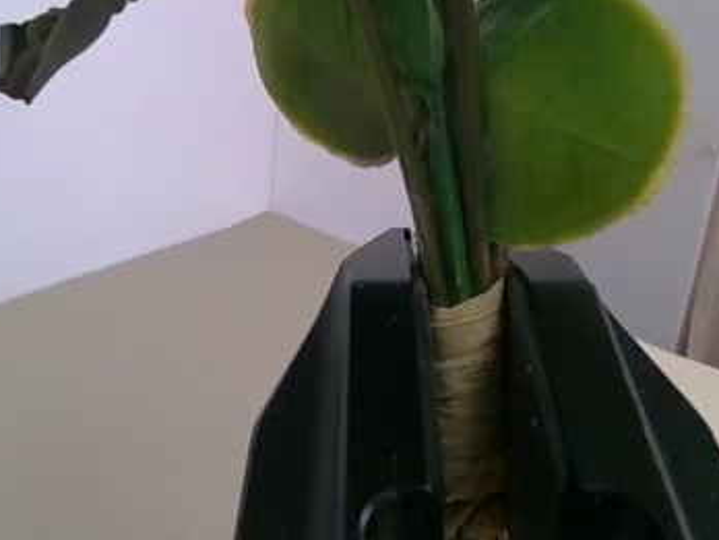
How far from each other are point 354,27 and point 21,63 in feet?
0.228

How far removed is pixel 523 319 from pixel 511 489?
0.016 m

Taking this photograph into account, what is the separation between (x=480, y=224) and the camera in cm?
7.9

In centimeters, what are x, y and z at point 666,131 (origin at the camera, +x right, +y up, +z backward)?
(2.8, 1.3, -7.3)

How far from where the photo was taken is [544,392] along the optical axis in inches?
2.76

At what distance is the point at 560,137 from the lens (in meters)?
0.075

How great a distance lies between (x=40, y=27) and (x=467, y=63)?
0.249 feet

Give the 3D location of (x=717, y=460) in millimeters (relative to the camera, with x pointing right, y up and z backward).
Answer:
(29, -15, -67)

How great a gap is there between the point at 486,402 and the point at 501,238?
0.054 feet

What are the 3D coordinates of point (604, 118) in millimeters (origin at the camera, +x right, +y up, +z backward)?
(22, 14, -74)

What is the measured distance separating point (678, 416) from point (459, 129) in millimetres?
32

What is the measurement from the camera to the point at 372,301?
3.13 inches

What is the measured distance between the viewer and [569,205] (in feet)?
0.251

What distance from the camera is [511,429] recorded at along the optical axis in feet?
0.261

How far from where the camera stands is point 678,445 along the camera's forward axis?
67 mm

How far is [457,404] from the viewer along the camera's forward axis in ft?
0.269

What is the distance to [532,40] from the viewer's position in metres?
0.074
